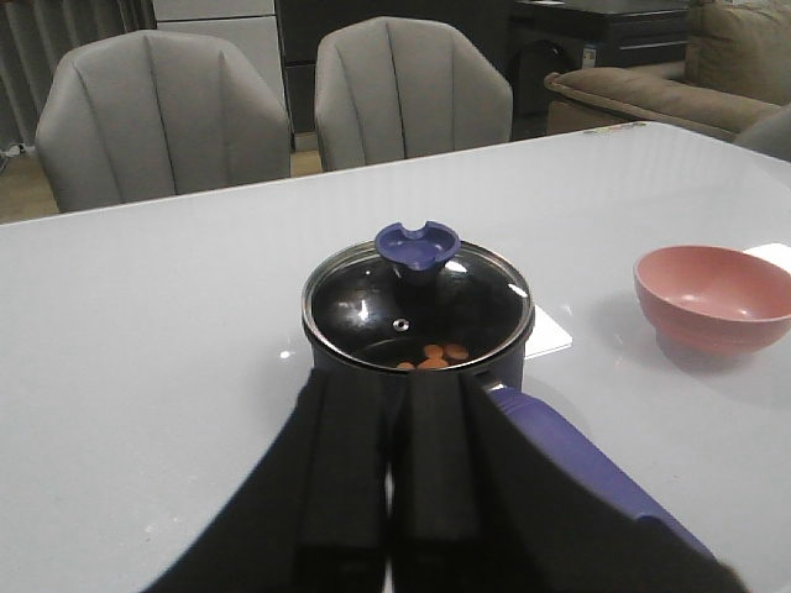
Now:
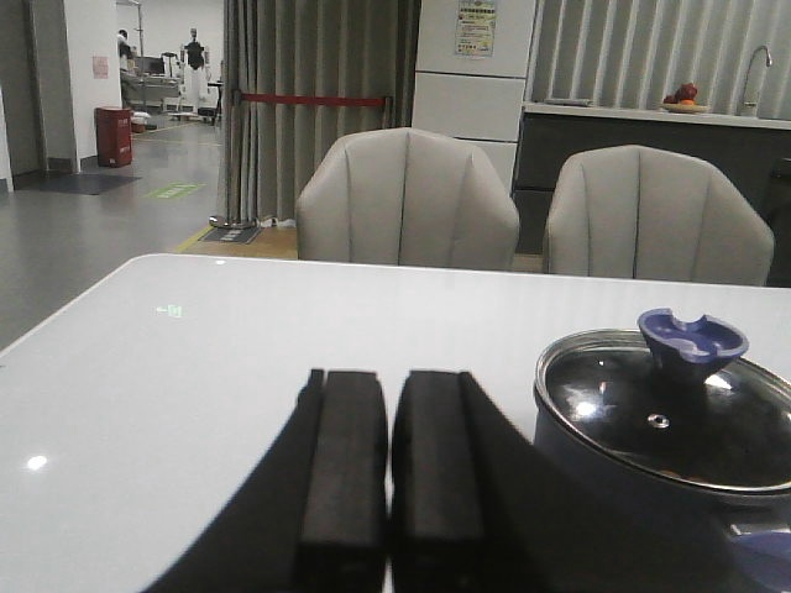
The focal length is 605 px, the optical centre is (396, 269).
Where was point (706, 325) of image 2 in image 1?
[428, 231]
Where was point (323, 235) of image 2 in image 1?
[77, 171]
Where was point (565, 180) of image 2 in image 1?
[323, 66]
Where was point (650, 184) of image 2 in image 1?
[402, 55]
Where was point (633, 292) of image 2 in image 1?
[399, 173]
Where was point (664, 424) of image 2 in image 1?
[405, 326]
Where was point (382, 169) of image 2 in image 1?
[126, 84]
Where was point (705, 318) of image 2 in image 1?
[427, 224]
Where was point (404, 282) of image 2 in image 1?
[178, 215]
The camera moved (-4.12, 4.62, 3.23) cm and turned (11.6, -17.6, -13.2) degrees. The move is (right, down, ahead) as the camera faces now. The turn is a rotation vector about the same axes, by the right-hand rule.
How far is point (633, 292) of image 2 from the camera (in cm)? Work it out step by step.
In image 1: (399, 173)
Lens distortion: small
With the camera's turn undone = (399, 173) rotated by (-11.6, 17.6, 13.2) degrees = (598, 320)
Parallax in x = 598 - 633 = -35 px
Pixels from centre = 598 - 396 = 202 px
Depth = (focal length * move right - pixels from centre * move ahead) / parallax = (605 * (-4.12) - 202 * 3.23) / (-35) = (-2492.6 - 652.46) / (-35) = -3145.06 / (-35) = 89.9 cm
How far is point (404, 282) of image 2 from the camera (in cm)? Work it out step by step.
In image 1: (178, 215)
Lens distortion: small
With the camera's turn undone = (178, 215) rotated by (-11.6, 17.6, 13.2) degrees = (375, 313)
Parallax in y = 313 - 282 = 31 px
Pixels from centre = 313 - 269 = 44 px
Depth = (focal length * move down - pixels from centre * move ahead) / parallax = (605 * 4.62 - 44 * 3.23) / 31 = (2795.1 - 142.12) / 31 = 2652.98 / 31 = 85.6 cm
